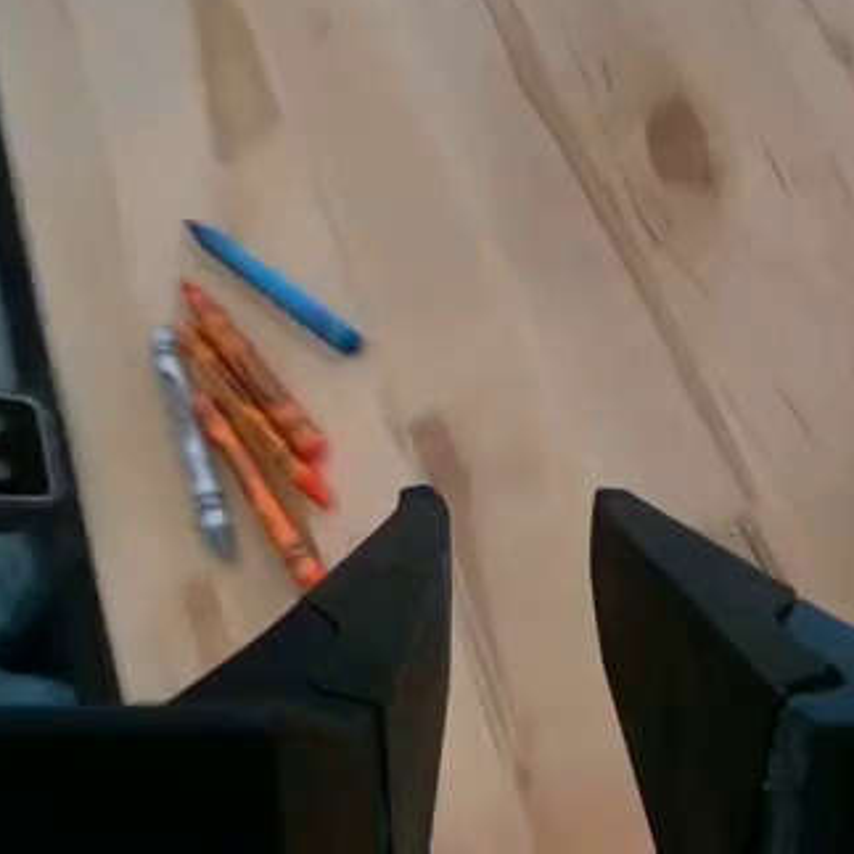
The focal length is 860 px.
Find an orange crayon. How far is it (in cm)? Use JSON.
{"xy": [236, 350], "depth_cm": 30.0}
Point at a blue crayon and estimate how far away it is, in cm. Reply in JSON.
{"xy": [265, 281], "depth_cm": 29.9}
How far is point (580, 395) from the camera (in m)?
0.248
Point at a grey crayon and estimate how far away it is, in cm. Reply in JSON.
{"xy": [165, 355], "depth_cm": 31.1}
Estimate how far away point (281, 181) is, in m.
0.311
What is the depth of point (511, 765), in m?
0.238
